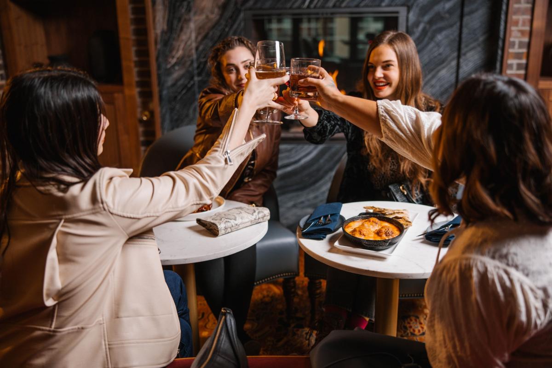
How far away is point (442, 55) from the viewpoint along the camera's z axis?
3.10m

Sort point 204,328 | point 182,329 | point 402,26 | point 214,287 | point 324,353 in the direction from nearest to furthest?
point 324,353
point 182,329
point 214,287
point 204,328
point 402,26

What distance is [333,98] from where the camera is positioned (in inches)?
56.4

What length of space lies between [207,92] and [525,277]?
1828 mm

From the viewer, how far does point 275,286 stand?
2.66 metres

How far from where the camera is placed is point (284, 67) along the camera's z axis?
4.58ft

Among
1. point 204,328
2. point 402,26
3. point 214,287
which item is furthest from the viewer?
point 402,26

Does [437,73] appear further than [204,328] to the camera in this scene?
Yes

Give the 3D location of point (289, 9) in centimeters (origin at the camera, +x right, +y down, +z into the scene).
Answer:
(10, -128, 316)

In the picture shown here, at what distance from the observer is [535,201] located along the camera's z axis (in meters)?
0.77

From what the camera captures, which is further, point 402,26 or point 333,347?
point 402,26

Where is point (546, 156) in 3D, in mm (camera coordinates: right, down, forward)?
(497, -50, 785)

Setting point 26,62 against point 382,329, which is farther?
point 26,62

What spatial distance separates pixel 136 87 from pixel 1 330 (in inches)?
101

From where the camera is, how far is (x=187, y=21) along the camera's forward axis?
3.17m

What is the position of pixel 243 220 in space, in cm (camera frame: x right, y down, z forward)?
(-12, 14, 162)

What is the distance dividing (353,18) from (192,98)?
139 cm

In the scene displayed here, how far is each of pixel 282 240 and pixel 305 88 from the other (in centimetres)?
84

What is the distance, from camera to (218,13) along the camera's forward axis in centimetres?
316

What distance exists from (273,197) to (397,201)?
2.26ft

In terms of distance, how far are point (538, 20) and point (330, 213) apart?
2384mm

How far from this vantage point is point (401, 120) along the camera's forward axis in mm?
1284

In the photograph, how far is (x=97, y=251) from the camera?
938 mm
